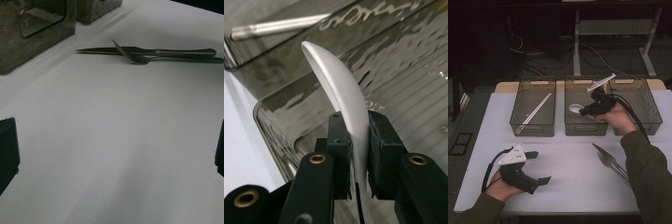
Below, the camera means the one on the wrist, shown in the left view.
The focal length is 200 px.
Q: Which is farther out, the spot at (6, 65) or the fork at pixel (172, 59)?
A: My answer is the fork at pixel (172, 59).
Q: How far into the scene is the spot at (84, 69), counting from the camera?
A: Around 25.9 centimetres.
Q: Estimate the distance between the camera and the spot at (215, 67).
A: Close to 31.8 centimetres.
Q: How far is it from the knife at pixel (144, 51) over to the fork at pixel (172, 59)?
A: About 4.4 centimetres apart.
